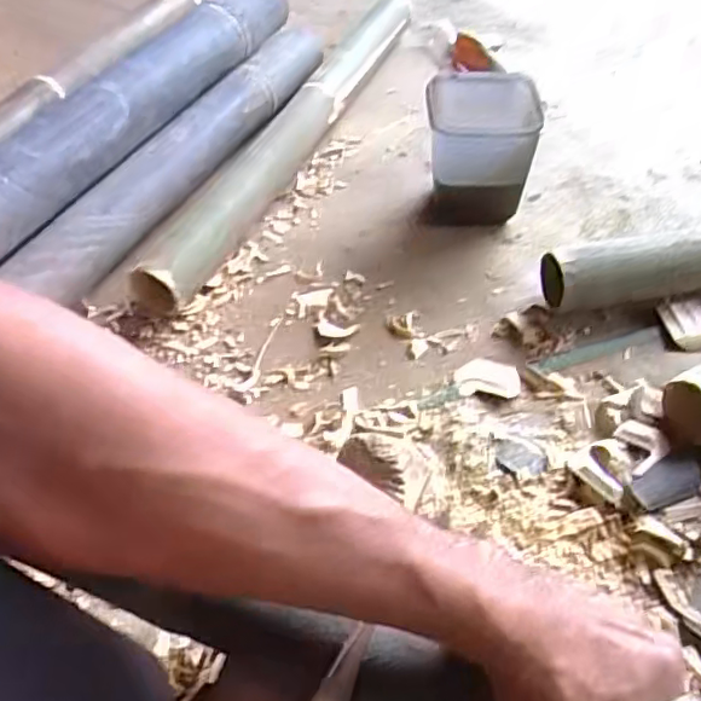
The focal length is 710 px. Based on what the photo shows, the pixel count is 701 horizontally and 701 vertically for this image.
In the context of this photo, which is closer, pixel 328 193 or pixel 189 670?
pixel 189 670

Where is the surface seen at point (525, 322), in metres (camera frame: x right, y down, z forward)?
(0.162, -0.026, 0.656)

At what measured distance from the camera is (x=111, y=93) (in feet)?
2.35

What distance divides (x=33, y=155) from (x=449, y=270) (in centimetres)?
41.2

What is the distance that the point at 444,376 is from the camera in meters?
0.63

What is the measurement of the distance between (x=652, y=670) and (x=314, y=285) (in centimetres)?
46.7

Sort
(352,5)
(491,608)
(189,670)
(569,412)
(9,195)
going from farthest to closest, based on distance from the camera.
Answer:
(352,5), (9,195), (569,412), (189,670), (491,608)

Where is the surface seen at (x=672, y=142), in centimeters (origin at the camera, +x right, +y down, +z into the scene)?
(44.9, -29.0, 98.6)

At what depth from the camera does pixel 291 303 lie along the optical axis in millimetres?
694

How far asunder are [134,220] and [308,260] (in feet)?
0.58

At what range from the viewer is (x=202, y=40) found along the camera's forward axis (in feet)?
2.52

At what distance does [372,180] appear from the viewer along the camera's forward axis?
800 mm

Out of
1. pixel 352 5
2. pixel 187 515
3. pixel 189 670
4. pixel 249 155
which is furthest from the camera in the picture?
pixel 352 5

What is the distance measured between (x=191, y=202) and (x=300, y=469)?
52.5cm

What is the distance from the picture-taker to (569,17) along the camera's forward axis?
106.1 cm

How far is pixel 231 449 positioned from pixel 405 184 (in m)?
0.58

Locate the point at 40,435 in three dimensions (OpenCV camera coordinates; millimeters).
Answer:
(-96, 27, 220)

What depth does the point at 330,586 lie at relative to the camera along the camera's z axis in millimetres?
271

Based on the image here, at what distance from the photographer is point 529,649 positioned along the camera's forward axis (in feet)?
0.97

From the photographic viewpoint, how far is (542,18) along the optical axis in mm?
1034

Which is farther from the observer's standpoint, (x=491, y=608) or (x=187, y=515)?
(x=491, y=608)

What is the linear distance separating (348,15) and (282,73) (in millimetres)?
261

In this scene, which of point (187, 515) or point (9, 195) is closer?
point (187, 515)
